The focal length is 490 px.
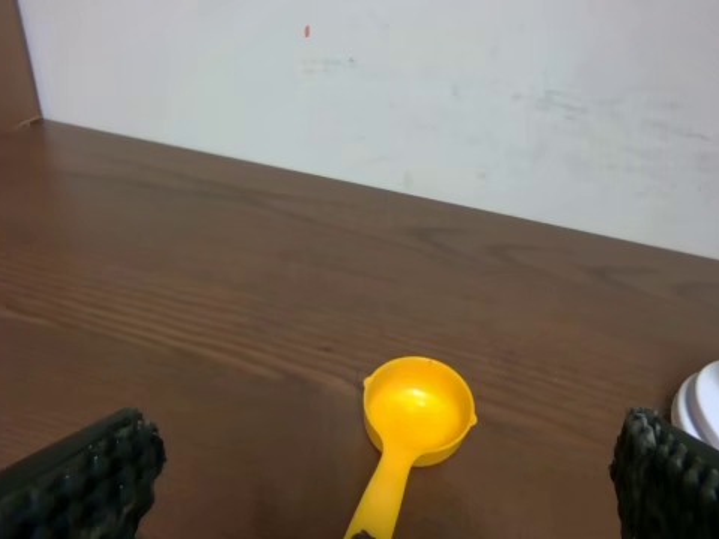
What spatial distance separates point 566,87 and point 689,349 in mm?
294

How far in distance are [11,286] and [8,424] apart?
0.14 meters

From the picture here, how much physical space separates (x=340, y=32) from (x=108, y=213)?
0.30m

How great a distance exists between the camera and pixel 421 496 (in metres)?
0.26

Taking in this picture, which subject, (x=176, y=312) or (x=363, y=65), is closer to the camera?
(x=176, y=312)

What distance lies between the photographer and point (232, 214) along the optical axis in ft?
1.64

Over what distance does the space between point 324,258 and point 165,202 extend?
0.598 ft

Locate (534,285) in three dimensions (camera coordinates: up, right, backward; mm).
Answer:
(-15, 165, -448)

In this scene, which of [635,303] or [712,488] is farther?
[635,303]

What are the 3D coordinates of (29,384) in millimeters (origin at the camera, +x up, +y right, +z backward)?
(-67, -193, -296)

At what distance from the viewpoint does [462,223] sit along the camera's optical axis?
0.54 m

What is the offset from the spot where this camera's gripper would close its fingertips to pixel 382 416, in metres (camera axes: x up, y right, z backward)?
(-0.056, 0.009, -0.202)

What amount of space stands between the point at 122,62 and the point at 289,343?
461 millimetres

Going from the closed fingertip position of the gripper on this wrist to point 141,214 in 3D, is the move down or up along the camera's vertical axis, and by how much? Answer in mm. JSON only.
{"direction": "up", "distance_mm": 86}

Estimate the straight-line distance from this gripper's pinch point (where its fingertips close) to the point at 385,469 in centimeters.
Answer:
18.9

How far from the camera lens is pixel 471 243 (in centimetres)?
50.4

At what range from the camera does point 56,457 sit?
7.5cm

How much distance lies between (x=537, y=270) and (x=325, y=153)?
29.4 centimetres

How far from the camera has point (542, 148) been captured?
54.6cm

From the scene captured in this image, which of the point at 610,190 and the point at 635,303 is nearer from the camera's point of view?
the point at 635,303

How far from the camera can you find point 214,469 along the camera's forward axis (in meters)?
0.26

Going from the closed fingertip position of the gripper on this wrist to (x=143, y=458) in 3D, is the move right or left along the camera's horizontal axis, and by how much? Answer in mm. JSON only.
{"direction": "left", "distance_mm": 48}

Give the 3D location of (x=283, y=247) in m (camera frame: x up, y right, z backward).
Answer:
(0.020, -0.069, -0.456)

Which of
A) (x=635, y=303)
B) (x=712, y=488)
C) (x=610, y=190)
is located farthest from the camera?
(x=610, y=190)

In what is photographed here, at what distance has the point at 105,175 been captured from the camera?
543 mm

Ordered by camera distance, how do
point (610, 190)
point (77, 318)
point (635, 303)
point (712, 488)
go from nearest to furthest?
point (712, 488) < point (77, 318) < point (635, 303) < point (610, 190)

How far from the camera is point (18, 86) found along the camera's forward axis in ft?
2.03
